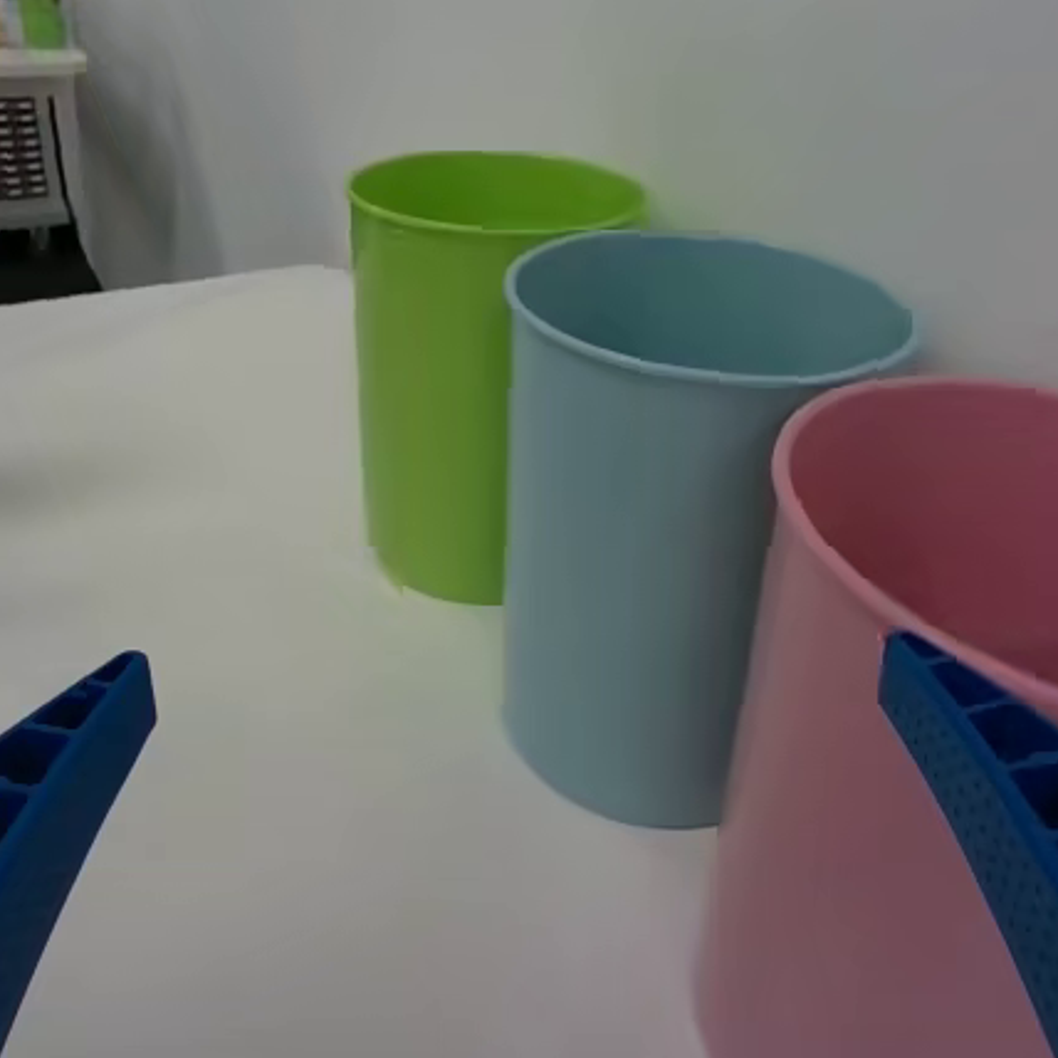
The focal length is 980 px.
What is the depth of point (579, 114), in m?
0.619
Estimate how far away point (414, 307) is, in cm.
47.8
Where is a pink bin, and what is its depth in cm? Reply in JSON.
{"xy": [849, 977], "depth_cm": 26.4}
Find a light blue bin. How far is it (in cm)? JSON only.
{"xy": [643, 414], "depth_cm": 33.2}
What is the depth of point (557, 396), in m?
0.354
